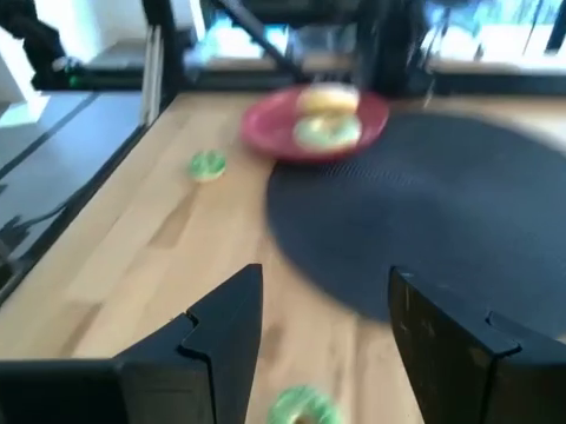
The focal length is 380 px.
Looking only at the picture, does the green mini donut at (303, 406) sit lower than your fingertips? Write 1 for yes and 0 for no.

1.

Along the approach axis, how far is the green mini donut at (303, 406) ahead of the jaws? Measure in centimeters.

10.1 cm ahead.

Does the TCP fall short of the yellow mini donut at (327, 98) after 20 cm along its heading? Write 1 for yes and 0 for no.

1

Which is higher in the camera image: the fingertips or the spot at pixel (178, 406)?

In the camera image, the fingertips appear higher than the spot at pixel (178, 406).

